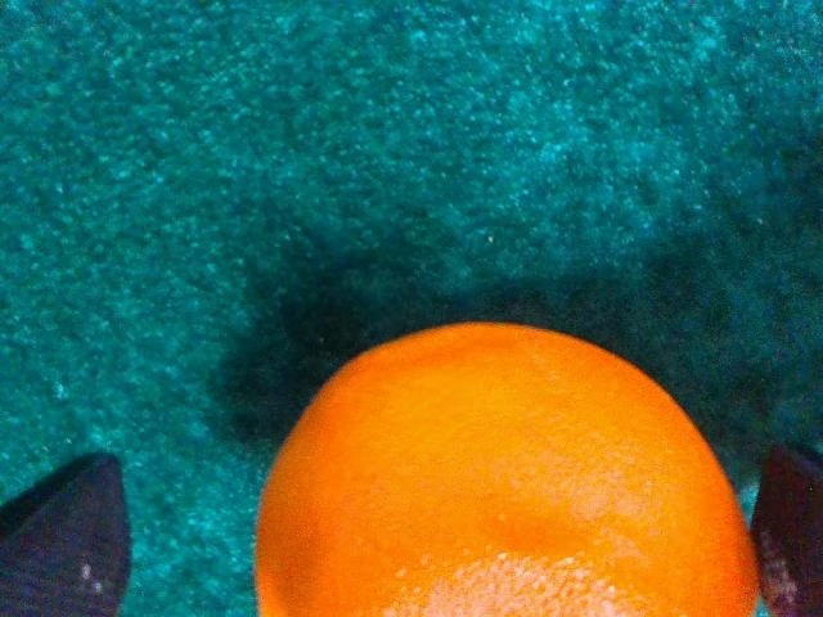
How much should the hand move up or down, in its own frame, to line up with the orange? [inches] Up 0.8in.
